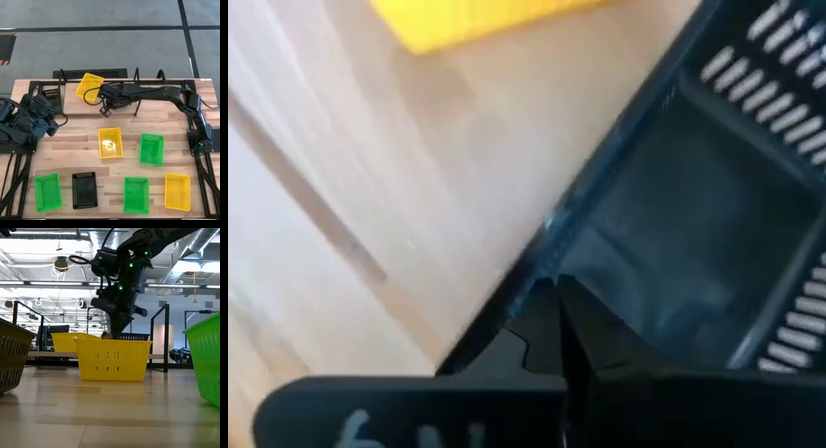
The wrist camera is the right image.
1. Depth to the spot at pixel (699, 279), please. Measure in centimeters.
about 17.7 centimeters
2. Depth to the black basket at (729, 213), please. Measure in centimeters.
about 17.5 centimeters
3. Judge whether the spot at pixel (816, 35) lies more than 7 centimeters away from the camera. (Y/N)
Y
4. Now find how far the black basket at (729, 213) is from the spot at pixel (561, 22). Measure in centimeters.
about 12.2 centimeters
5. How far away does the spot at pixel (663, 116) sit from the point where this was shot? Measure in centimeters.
about 17.0 centimeters
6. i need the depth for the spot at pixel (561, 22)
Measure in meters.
about 0.202 meters
